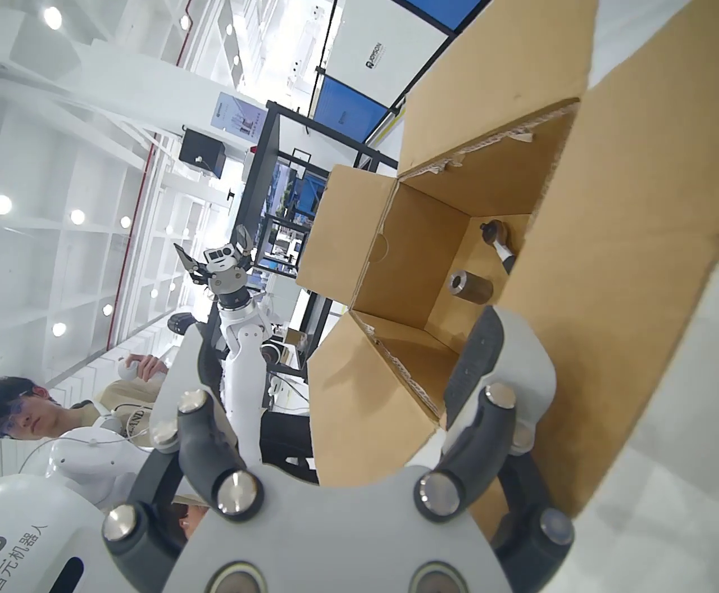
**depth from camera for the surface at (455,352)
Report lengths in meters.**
That's 0.415 meters.

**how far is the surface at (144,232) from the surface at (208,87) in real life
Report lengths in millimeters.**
About 3045 millimeters apart.

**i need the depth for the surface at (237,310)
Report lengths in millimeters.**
Looks like 542 millimeters.

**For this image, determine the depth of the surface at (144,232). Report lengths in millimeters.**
Estimated at 4773 millimeters.

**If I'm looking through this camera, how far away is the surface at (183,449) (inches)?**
Somewhere near 2.7 inches.

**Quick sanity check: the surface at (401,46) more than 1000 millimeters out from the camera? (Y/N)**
Y

